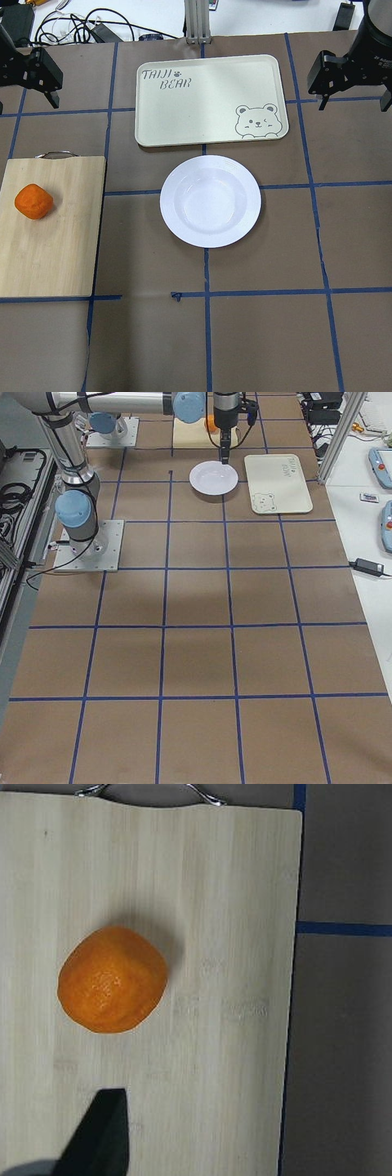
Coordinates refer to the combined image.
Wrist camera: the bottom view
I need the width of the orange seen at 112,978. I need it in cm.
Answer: 7.6 centimetres
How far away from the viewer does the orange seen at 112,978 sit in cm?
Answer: 38.8 centimetres
